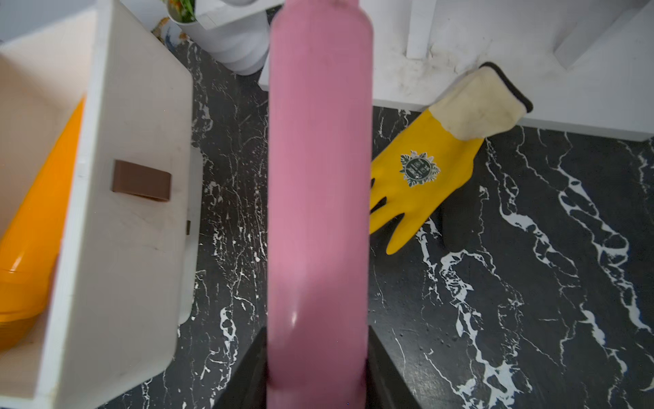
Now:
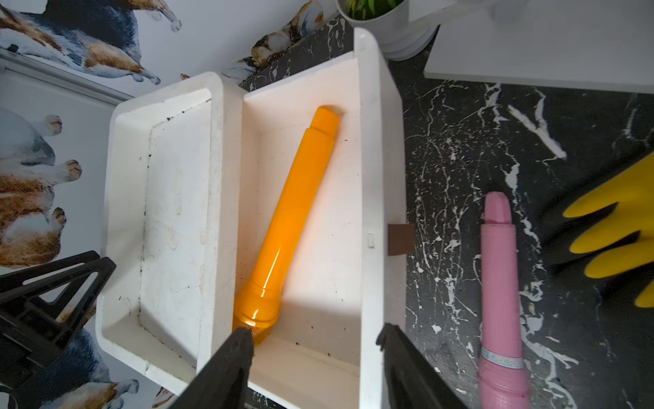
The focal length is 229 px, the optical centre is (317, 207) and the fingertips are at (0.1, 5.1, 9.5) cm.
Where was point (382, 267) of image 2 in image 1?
[87, 194]
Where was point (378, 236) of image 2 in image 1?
[87, 163]
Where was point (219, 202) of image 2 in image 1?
out of view
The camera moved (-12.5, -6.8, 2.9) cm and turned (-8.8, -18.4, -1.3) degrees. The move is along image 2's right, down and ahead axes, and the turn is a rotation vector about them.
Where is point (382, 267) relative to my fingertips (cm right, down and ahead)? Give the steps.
Same point in image 1: (87, 194)
Lens distortion: small
With the camera's turn undone = (87, 194) rotated by (8.8, 18.4, 1.3) degrees = (200, 161)
Disparity in x = 200 − 382 = -182 px
Pixels from centre = 200 − 317 = -117 px
Depth = (focal length × move right − pixels from centre × move ahead) ÷ disparity = (229 × (-12.5) − (-117) × 2.9) ÷ (-182) = (-2862.5 − (-339.3)) ÷ (-182) = -2523.2 ÷ (-182) = 13.9 cm
Right of the camera ≈ 3.9 cm
Down from the camera ≈ 3.4 cm
Offset = (right, down, depth) − fingertips = (3.9, 3.4, 13.9) − (0.1, 5.1, 9.5) = (3.8, -1.7, 4.4) cm
Would closing now pinch that exact spot? no
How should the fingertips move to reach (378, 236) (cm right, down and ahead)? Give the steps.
Same point in image 1: (87, 163)
Lens distortion: small
With the camera's turn undone = (87, 163) rotated by (8.8, 18.4, 1.3) degrees = (198, 135)
Disparity in x = 198 − 378 = -180 px
Pixels from centre = 198 − 317 = -119 px
Depth = (focal length × move right − pixels from centre × move ahead) ÷ disparity = (229 × (-12.5) − (-119) × 2.9) ÷ (-180) = (-2862.5 − (-345.1)) ÷ (-180) = -2517.4 ÷ (-180) = 14.0 cm
Right of the camera ≈ 3.7 cm
Down from the camera ≈ 1.6 cm
Offset = (right, down, depth) − fingertips = (3.7, 1.6, 14.0) − (0.1, 5.1, 9.5) = (3.6, -3.5, 4.5) cm
Would closing now pinch that exact spot? no
